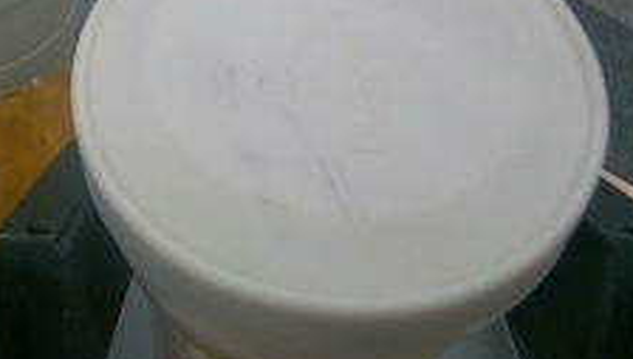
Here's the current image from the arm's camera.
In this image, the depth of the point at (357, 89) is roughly 2.3in.
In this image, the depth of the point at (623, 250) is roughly 2.9in.
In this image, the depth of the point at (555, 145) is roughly 2.3in.
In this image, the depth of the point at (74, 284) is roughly 2.7in.
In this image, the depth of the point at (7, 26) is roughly 4.7in.
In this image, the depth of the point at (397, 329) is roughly 2.1in.
